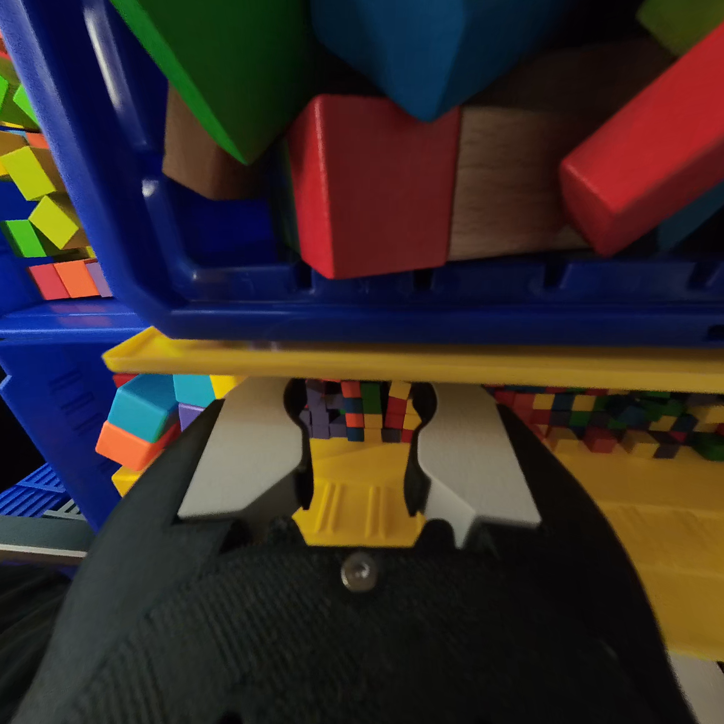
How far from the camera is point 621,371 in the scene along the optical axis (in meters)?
0.062

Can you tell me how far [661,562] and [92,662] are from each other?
180 mm

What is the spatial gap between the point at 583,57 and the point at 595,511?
0.319 feet

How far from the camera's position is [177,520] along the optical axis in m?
0.061

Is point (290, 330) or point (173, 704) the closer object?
point (173, 704)

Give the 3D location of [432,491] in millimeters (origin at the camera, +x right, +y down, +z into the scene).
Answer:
(16, 30, 70)

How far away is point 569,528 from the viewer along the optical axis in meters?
0.060

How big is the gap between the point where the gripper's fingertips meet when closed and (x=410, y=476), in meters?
0.087

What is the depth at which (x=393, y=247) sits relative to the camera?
0.215 ft

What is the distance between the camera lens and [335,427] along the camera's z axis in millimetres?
178

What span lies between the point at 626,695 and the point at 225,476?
7.3cm

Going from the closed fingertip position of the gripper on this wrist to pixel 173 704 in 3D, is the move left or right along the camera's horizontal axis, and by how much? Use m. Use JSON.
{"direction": "left", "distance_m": 0.023}

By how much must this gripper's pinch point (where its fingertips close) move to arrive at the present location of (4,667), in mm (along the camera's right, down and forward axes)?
(-226, 208, 39)

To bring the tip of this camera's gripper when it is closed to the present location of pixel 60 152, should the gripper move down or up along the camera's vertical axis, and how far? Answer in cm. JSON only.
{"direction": "up", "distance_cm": 3.1}

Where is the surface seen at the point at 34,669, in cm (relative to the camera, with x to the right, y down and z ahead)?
(-20.4, 19.2, 19.0)

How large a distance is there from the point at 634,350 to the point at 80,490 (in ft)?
1.308

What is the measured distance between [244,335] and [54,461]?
0.300 meters

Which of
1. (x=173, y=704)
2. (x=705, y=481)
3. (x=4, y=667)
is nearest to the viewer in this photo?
(x=173, y=704)

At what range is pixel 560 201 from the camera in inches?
2.90

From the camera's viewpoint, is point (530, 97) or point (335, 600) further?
point (530, 97)

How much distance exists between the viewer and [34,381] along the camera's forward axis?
23.9 cm

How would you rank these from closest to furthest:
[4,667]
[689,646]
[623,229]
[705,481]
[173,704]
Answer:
[173,704]
[623,229]
[689,646]
[705,481]
[4,667]

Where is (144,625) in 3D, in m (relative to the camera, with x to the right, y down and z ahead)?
(-0.032, 0.038, 0.044)

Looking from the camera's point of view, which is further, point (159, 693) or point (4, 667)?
point (4, 667)

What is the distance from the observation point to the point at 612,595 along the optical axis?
0.051 metres

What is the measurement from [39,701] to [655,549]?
0.613ft

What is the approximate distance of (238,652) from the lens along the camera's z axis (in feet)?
0.136
